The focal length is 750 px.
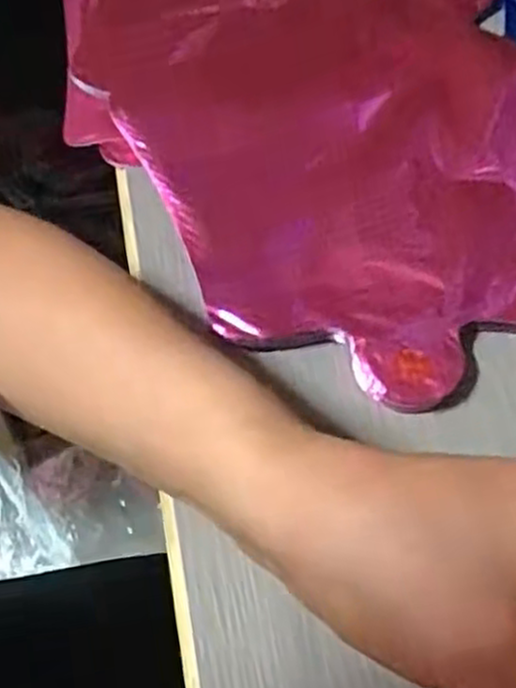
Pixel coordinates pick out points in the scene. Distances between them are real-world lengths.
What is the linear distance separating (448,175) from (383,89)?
2.96 inches

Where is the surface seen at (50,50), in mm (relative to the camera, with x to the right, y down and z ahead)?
(-292, -409, 1056)

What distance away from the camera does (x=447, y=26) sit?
17.87 inches

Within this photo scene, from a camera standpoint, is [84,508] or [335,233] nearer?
[335,233]

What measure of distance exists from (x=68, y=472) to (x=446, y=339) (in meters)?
0.858

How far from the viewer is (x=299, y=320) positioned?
12.83 inches

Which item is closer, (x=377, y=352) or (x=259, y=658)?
(x=259, y=658)

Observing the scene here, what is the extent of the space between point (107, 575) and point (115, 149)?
0.285 m

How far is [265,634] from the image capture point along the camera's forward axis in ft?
0.890

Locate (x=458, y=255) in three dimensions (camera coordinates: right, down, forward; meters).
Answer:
(0.089, -0.039, 0.354)

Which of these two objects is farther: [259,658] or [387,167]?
[387,167]

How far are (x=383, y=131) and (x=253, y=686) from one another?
282mm

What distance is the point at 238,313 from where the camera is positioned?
13.03 inches

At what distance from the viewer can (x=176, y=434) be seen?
8.84 inches

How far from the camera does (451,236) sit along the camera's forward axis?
0.363 meters

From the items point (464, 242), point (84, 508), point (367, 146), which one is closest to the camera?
point (464, 242)

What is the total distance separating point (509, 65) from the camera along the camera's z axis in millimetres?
430

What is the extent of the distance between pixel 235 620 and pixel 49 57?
3.209 feet

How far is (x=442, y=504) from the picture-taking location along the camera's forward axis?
18.3 cm

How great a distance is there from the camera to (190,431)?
22.1cm

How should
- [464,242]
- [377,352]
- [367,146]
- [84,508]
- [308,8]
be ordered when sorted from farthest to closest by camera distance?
[84,508] > [308,8] > [367,146] > [464,242] > [377,352]

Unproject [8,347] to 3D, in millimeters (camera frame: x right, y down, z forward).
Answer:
(-96, 1, 281)

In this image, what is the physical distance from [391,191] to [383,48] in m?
0.111
